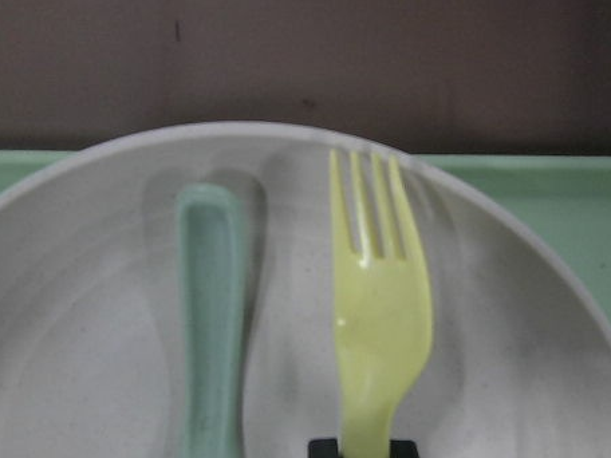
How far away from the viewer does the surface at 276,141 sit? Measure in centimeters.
14.9 centimeters, roughly.
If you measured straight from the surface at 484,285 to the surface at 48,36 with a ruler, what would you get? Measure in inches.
Around 5.2 inches, point to point.
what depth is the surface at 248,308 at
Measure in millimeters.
It's about 168 millimeters away.
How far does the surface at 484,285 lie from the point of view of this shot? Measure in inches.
About 6.4 inches.
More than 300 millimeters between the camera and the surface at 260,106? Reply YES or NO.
NO
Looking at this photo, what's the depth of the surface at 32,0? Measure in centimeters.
Around 16.4 centimeters.
